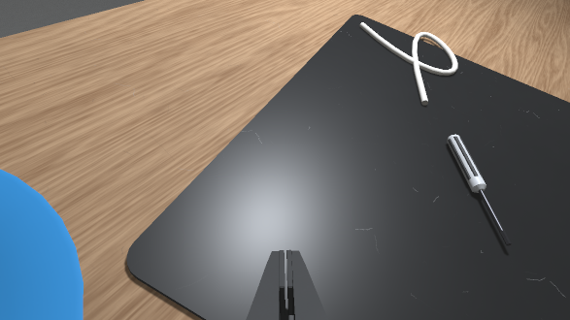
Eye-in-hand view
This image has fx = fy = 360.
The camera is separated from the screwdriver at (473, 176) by twenty-six centimetres.
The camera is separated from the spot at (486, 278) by twenty-one centimetres.
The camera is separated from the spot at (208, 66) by thirty-one centimetres.
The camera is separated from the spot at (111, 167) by twenty-one centimetres.
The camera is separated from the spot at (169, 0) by thirty-seven centimetres.
